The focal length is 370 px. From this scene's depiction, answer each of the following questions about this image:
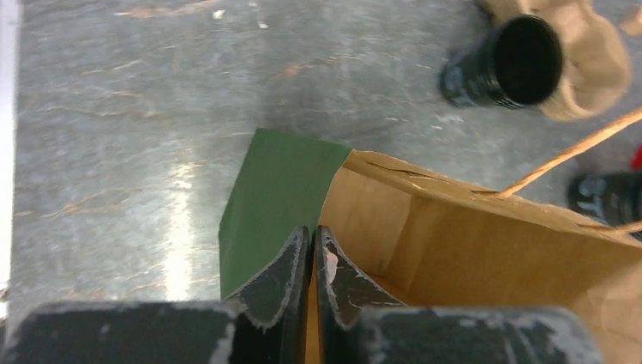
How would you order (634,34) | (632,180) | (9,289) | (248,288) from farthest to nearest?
(634,34)
(632,180)
(9,289)
(248,288)

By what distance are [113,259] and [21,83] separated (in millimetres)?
192

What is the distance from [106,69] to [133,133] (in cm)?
6.8

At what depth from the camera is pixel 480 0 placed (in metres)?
0.455

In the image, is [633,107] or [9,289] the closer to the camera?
[9,289]

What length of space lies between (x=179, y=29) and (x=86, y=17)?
8.8cm

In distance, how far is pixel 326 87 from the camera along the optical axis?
42.6 centimetres

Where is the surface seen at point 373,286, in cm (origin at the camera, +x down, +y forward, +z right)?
(2.4, 8.5, 1.2)

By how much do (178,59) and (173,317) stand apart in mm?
403

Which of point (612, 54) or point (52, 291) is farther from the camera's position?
point (612, 54)

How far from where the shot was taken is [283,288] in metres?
0.083

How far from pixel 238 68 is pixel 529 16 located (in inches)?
11.65

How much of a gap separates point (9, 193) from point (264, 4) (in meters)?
0.323

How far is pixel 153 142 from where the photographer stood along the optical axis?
38.3 centimetres

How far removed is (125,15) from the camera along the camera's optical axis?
37.1 cm

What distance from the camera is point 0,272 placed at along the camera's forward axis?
36.0 cm

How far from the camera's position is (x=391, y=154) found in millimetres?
448

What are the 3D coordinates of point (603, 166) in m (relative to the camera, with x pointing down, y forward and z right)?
(-0.021, 0.532, 0.404)

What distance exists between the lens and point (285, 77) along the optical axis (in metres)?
0.414

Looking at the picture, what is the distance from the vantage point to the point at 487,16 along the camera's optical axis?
1.550ft

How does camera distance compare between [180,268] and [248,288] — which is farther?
[180,268]

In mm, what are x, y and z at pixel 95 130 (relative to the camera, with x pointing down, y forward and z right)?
(-51, 369, -228)

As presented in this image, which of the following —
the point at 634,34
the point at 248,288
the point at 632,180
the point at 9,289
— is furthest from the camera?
the point at 634,34
